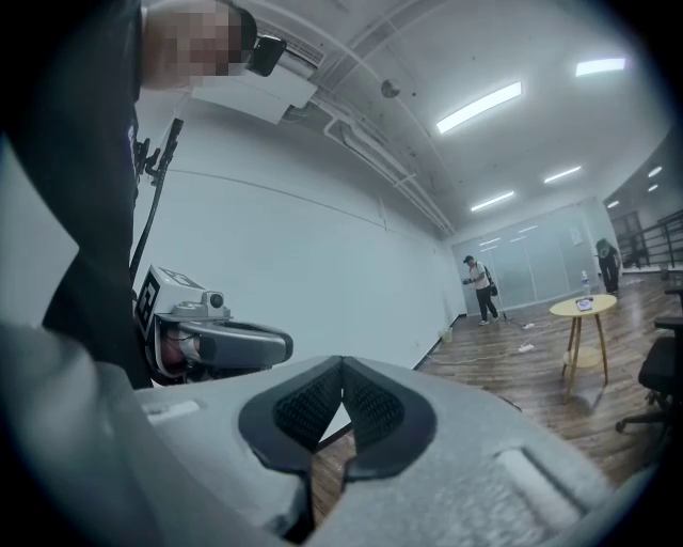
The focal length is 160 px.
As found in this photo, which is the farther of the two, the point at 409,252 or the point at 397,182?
the point at 409,252

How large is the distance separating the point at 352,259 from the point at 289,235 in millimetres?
703

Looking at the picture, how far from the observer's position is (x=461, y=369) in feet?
5.36

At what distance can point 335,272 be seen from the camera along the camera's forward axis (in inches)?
58.37

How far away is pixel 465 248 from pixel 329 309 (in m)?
4.97

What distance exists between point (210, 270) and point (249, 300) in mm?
306

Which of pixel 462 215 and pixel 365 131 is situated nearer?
pixel 365 131

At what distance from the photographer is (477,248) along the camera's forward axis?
3936 millimetres

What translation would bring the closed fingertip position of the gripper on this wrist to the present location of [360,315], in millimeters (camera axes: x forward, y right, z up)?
(1444, 181, -341)

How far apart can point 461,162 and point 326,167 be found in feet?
10.65

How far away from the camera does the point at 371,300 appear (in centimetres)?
171.6

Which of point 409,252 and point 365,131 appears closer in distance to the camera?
point 365,131

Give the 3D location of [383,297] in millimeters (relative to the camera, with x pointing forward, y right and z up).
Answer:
(1873, 491, -261)

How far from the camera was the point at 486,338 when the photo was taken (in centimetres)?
222.5

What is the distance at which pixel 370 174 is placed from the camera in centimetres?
249.3

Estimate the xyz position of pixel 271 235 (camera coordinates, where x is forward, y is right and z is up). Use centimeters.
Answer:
(115.1, -54.0, 30.6)

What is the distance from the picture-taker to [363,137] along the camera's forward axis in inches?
55.32

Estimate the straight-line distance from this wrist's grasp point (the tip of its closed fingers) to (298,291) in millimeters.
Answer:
1138

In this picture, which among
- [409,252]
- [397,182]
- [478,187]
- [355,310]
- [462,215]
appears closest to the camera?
[355,310]

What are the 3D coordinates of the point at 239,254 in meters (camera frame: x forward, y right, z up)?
(0.967, -0.688, 0.140)

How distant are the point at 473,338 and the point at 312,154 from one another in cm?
397.8

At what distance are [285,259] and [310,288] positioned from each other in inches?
11.90

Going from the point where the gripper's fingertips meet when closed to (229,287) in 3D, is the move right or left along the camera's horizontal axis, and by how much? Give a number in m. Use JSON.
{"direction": "left", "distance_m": 0.692}

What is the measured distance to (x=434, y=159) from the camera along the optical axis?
2.71 m

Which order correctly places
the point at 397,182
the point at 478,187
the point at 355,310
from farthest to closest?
the point at 478,187, the point at 397,182, the point at 355,310

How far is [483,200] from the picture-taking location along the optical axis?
316.9 cm

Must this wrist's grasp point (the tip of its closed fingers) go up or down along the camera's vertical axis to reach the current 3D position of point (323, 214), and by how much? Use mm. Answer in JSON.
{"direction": "up", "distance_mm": 674}
